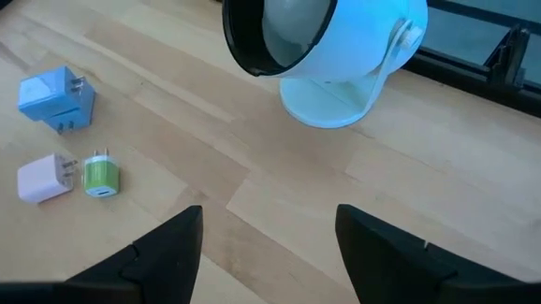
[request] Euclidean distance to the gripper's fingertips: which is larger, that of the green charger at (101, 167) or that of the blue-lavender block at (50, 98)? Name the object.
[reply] blue-lavender block
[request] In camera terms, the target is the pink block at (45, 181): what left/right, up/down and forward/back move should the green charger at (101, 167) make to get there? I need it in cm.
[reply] 6.1 to the left; 1.5 down; 0.5 forward
